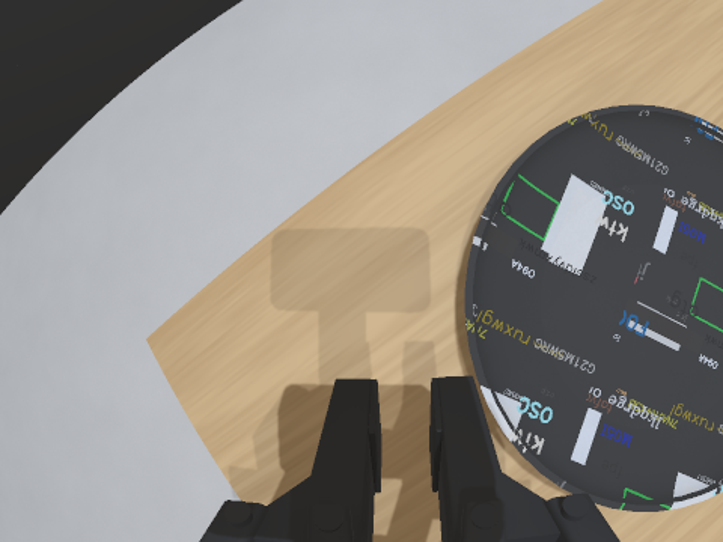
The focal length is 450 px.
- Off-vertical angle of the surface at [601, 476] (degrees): 58°
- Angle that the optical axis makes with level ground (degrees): 74°
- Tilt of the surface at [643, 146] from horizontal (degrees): 27°
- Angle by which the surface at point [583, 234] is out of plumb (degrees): 90°
